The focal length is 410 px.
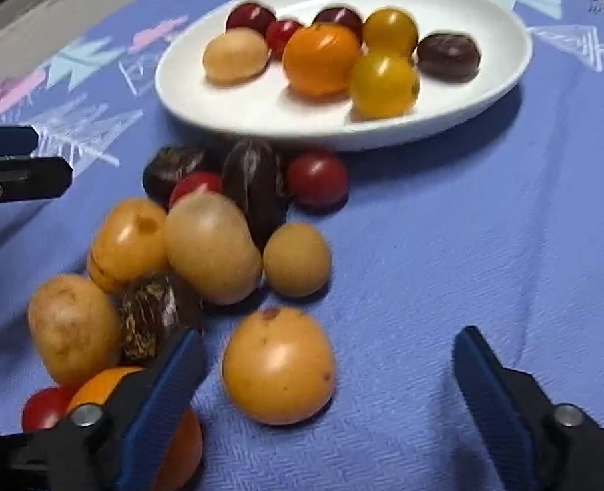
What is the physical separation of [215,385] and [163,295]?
41 millimetres

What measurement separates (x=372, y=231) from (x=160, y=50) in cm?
31.5

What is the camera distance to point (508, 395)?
0.076 m

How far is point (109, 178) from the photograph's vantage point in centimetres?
24.0

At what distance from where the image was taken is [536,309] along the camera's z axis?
0.142m

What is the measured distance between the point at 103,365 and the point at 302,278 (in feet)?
0.270

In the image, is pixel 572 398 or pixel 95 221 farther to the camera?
pixel 95 221

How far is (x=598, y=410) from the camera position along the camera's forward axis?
11.2 cm

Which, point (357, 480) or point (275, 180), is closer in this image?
point (357, 480)

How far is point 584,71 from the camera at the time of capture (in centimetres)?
24.1

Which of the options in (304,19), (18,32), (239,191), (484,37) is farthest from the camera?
(18,32)

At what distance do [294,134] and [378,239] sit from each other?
0.193 feet

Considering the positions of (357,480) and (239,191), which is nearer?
(357,480)

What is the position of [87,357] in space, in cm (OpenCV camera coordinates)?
(-7.9, 4.1, 13.1)

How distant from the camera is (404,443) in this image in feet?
0.404

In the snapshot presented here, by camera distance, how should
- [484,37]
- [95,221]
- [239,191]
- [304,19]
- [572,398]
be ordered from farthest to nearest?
[304,19], [484,37], [95,221], [239,191], [572,398]

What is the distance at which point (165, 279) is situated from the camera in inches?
5.49

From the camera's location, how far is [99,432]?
7.1 cm

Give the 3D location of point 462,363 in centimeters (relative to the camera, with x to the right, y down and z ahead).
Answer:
(4.4, 3.3, 10.3)

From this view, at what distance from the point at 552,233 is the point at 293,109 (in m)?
0.162

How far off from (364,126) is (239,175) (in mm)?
57

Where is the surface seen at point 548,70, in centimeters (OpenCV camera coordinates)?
(18.2, -12.9, 24.5)

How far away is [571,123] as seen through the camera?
8.11 inches
